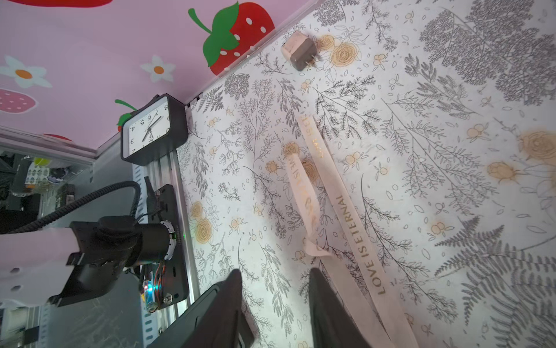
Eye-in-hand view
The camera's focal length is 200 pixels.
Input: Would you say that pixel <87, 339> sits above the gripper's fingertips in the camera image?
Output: no
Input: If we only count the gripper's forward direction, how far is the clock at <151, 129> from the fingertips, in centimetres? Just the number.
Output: 33.9
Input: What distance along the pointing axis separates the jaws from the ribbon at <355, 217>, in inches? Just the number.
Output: 5.3
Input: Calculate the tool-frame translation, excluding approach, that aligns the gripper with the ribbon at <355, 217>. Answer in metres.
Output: right: 0.105; down: 0.075
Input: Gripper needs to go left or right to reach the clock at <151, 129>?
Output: left
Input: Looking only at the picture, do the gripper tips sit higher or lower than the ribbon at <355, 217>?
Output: lower
